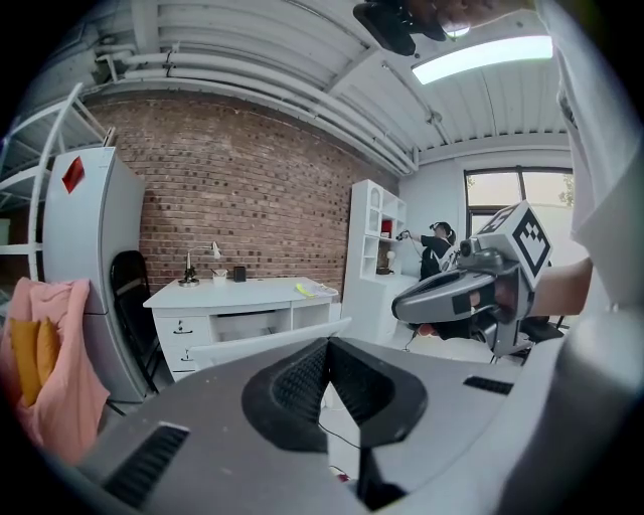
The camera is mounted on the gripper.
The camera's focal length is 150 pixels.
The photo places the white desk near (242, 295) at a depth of 0.89 m.
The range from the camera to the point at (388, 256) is 2.27 m.
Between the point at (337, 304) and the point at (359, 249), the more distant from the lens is the point at (337, 304).
